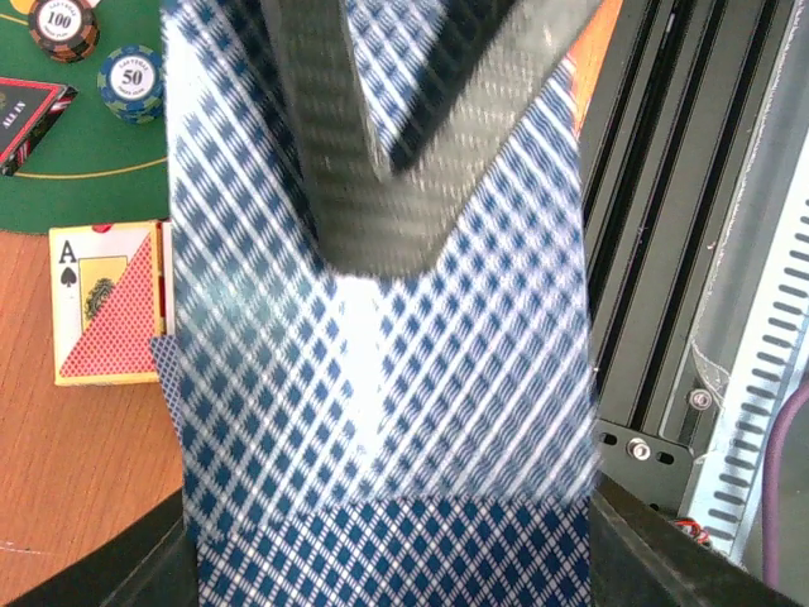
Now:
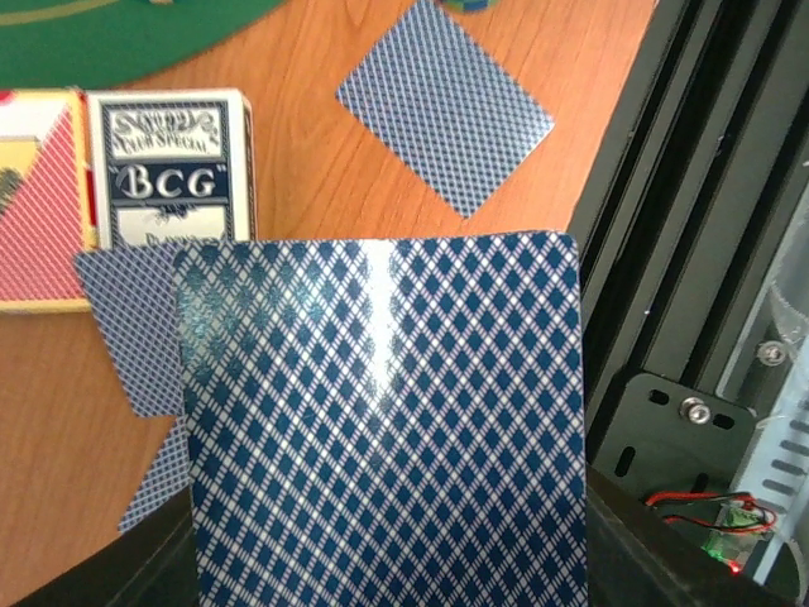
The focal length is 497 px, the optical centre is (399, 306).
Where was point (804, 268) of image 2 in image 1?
[718, 329]
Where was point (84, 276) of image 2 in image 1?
[155, 354]
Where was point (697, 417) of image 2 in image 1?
[640, 455]
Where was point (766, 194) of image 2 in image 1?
[681, 272]
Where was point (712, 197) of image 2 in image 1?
[637, 277]
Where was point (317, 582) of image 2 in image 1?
on the gripper
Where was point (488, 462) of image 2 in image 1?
moved
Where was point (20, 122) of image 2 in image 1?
[116, 245]
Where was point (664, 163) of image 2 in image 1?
[598, 252]
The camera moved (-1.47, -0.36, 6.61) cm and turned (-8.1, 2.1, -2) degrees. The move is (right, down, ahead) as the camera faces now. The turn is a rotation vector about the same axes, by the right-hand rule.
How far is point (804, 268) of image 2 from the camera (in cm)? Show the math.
Match in image 1: (718, 329)
Lens distortion: small
Corrected for the turn = (718, 329) rotated by (8.1, -2.1, 2) degrees = (694, 269)
Shift in x = 694 - 804 = -110 px
Pixels from centre = 694 - 399 = 295 px
Depth = (focal length * move right - pixels from centre * move ahead) / shift = (497 * (-1.47) - 295 * 6.61) / (-110) = (-730.59 - 1949.95) / (-110) = -2680.54 / (-110) = 24.4 cm
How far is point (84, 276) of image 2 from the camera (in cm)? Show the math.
Match in image 1: (155, 354)
Lens distortion: small
Corrected for the turn = (155, 354) rotated by (8.1, -2.1, 2) degrees = (132, 275)
Shift in x = 132 - 84 = 48 px
Pixels from centre = 132 - 399 = -267 px
Depth = (focal length * move right - pixels from centre * move ahead) / shift = (497 * (-1.47) - (-267) * 6.61) / 48 = (-730.59 - (-1764.87)) / 48 = 1034.28 / 48 = 21.5 cm
